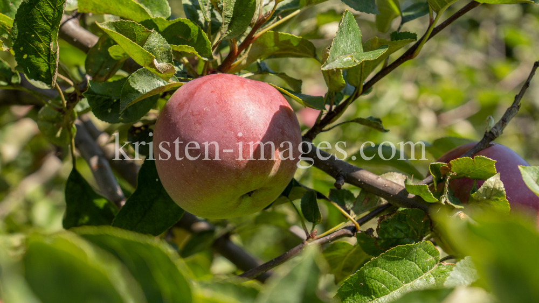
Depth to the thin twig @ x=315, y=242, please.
about 269mm
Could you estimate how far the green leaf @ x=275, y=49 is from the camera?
about 281mm
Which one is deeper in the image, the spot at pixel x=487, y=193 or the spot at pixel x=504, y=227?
the spot at pixel x=487, y=193
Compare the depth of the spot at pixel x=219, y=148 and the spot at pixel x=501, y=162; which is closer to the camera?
the spot at pixel x=219, y=148
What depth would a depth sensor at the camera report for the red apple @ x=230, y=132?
about 230mm
